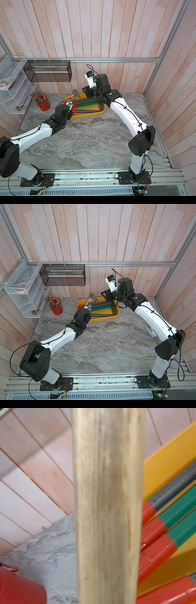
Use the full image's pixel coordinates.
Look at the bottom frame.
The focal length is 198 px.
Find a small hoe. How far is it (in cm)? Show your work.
Position in the image: (108, 494)
Edges: (76, 517), (141, 517)
Span in pixels = 141 - 76 = 65 px
True span ≈ 1.9 cm
Distance = focal length * true span / span in pixels = 198 * 1.9 / 65 = 5.8 cm
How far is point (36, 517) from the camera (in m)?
0.508
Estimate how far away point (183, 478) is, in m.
0.273
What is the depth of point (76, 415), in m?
0.052
